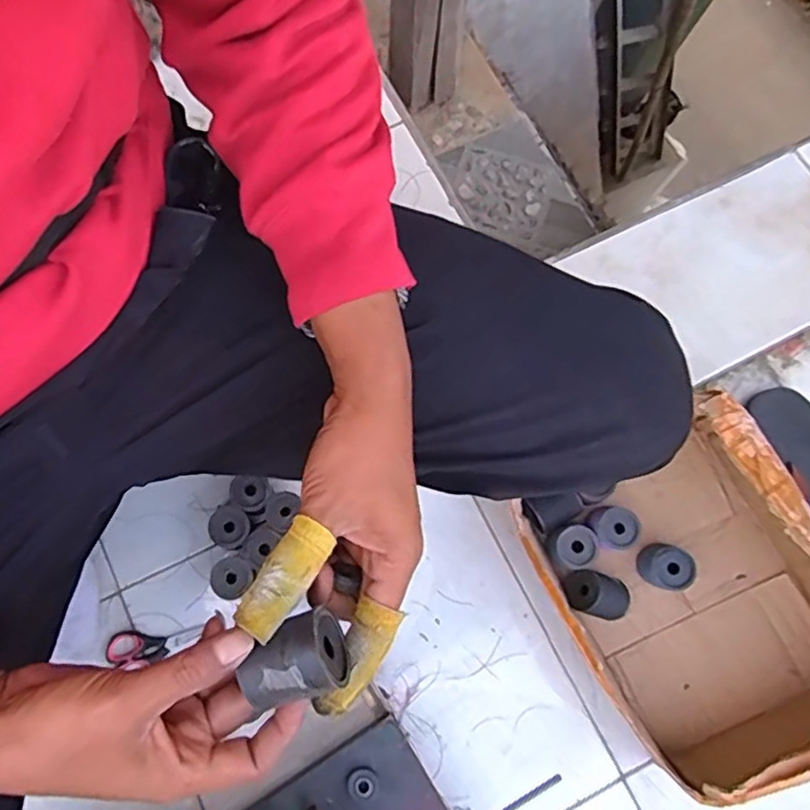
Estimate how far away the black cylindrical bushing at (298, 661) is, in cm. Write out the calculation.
Edges: (237, 681), (345, 635)
Real size ≈ 6.4 cm
Size in the image = √((345 - 237)² + (681 - 635)²) = 117 px
Focal length ≈ 650 px
Depth = focal length · real size / size in the image = 650 · 6.4 / 117 = 35.6 cm
